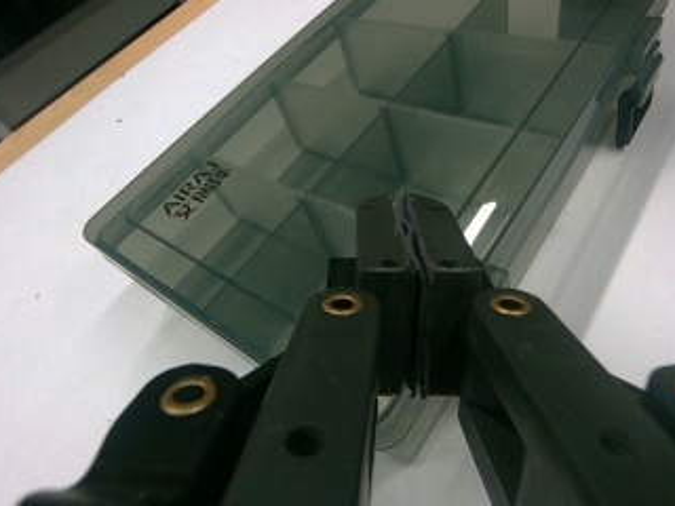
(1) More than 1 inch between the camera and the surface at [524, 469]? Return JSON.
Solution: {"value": true}
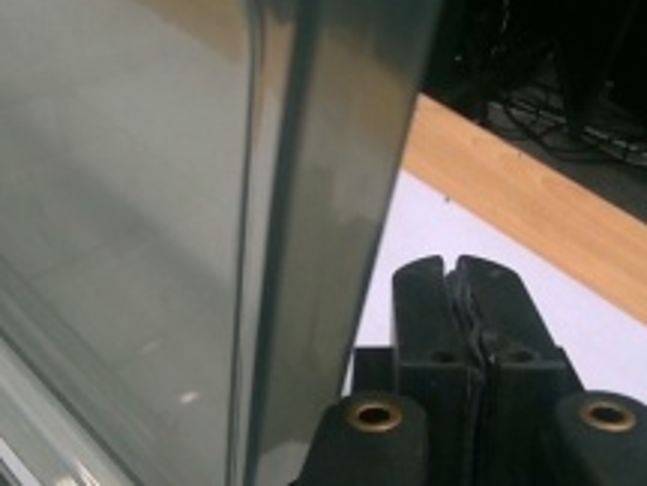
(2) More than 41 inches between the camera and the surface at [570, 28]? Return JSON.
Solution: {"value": true}
